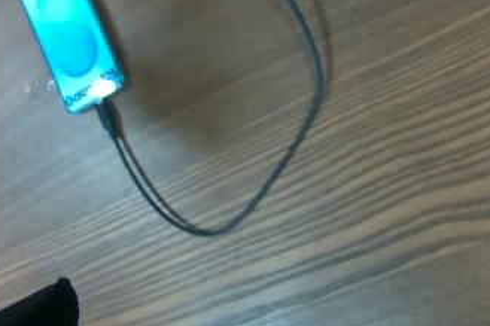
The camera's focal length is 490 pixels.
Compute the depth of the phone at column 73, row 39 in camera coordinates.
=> Roughly 17 inches.
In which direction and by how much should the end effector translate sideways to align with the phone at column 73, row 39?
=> Left by 8 inches.
